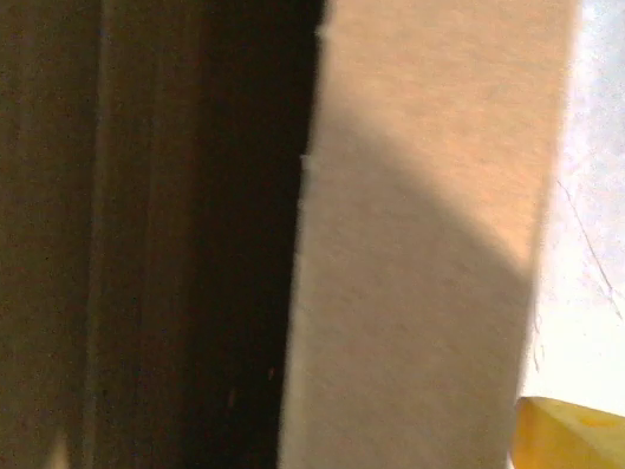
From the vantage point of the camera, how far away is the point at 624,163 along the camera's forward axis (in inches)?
7.90

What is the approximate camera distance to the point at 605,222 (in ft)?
0.664

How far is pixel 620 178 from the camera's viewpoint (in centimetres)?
20.1

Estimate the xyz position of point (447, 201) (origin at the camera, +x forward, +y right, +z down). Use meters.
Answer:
(0.056, 0.016, -0.004)

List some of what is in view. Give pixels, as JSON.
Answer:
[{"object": "cardboard panel", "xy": [416, 260]}]

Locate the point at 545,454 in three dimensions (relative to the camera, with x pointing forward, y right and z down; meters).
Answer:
(0.079, 0.040, 0.037)

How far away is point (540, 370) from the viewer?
20.8 centimetres

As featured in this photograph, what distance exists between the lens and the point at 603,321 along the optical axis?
20.5 cm

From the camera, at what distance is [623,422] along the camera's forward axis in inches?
3.09

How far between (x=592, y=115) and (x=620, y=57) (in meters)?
0.025

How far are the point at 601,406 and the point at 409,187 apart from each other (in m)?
0.207

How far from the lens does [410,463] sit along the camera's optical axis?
0.221 feet

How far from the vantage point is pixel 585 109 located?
0.659 feet

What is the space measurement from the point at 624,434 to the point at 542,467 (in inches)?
0.55
